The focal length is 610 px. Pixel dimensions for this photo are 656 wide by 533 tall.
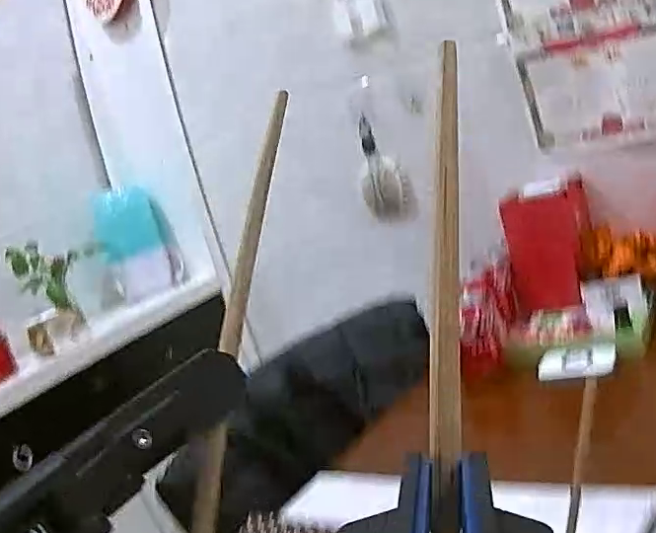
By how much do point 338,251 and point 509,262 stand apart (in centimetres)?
46.3

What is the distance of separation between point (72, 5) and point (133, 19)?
1.025 feet

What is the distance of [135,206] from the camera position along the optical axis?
1.499m

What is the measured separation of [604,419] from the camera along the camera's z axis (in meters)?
0.582

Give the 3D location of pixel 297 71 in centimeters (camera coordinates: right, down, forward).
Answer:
(-7.3, -40.2, 122.1)

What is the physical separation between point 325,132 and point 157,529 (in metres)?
0.929

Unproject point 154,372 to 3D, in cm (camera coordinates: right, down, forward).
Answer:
(-39.8, 23.0, 132.7)

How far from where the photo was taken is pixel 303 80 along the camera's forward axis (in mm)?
1218

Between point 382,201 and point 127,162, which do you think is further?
point 127,162

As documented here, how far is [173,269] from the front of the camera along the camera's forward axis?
1.553 m

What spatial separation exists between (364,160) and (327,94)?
15.7 centimetres

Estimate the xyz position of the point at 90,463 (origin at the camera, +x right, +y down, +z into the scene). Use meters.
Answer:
(-0.054, 0.041, 0.122)

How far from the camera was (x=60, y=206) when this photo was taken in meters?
1.534

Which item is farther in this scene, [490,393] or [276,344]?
[276,344]

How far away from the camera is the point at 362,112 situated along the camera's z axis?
115.9 cm

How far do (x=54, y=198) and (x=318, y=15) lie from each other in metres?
0.860

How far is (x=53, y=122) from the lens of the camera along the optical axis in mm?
1544

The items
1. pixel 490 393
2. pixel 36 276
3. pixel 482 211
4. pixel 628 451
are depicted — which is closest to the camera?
pixel 628 451

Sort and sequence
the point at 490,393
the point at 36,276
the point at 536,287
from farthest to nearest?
the point at 36,276, the point at 536,287, the point at 490,393

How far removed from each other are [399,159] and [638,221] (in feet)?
1.506

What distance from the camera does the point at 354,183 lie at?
122.3cm

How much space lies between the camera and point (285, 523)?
0.584 m
